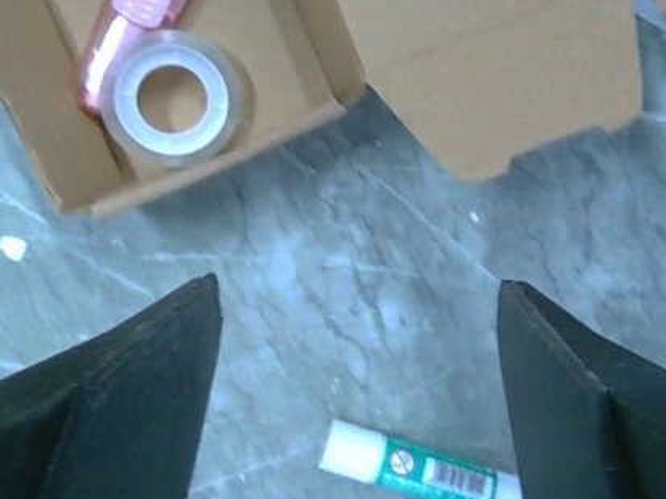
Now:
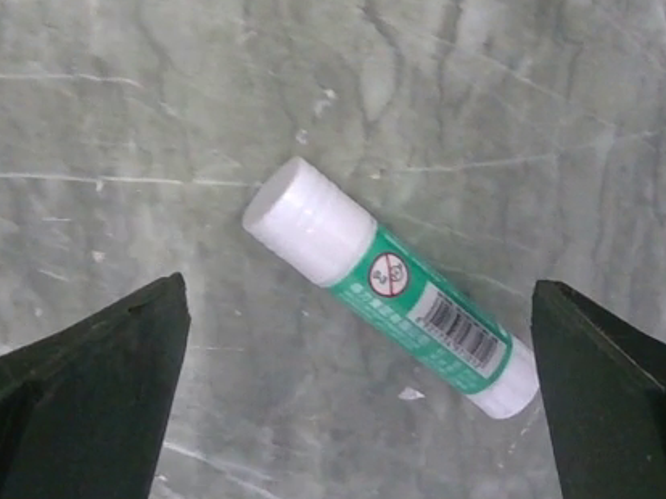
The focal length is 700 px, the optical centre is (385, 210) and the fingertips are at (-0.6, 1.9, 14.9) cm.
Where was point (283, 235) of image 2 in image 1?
[338, 462]
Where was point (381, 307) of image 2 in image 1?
[406, 481]
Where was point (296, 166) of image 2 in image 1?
[332, 424]
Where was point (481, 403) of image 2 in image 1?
out of view
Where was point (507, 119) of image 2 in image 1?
[432, 352]
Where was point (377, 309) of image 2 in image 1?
[405, 484]
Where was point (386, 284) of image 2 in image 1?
[402, 467]
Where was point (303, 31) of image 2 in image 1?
[310, 356]
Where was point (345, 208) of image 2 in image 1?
[367, 436]
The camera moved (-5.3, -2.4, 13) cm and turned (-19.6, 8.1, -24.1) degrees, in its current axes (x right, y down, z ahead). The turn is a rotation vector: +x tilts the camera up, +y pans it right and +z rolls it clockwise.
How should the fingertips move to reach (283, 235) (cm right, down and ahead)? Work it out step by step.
Same point in image 1: (338, 462)
Lens distortion: small
Without the rotation = (338, 462) rotated by (19.6, -8.1, 24.1) degrees = (196, 162)
Shift in x = 196 − 283 = -87 px
Pixels from centre = 196 − 385 = -189 px
Depth = (focal length × move right − pixels from centre × move ahead) / shift = (700 × (-5.3) − (-189) × 13) / (-87) = (-3710 − (-2457)) / (-87) = -1253 / (-87) = 14.4 cm
Right of the camera = (x − centre x) × depth / focal length = (283 − 385) × 14.4 / 700 = -2.1 cm
Down from the camera = (y − centre y) × depth / focal length = (235 − 210) × 14.4 / 700 = 0.5 cm
Offset = (right, down, depth) − fingertips = (-2.1, 0.5, 14.4) − (-0.6, 1.9, 14.9) = (-1.5, -1.4, -0.5) cm
Is that point where the fingertips would close? maybe
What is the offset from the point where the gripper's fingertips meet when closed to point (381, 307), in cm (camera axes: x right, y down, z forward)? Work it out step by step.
Same point in image 1: (406, 481)
Lens distortion: small
Without the rotation = (406, 481) rotated by (19.6, -8.1, 24.1) degrees = (252, 203)
Shift in x = 252 − 381 = -129 px
Pixels from centre = 252 − 385 = -133 px
Depth = (focal length × move right − pixels from centre × move ahead) / shift = (700 × (-5.3) − (-133) × 13) / (-129) = (-3710 − (-1729)) / (-129) = -1981 / (-129) = 15.4 cm
Right of the camera = (x − centre x) × depth / focal length = (381 − 385) × 15.4 / 700 = -0.1 cm
Down from the camera = (y − centre y) × depth / focal length = (307 − 210) × 15.4 / 700 = 2.1 cm
Offset = (right, down, depth) − fingertips = (-0.1, 2.1, 15.4) − (-0.6, 1.9, 14.9) = (0.5, 0.2, 0.5) cm
Is that point where the fingertips would close? yes
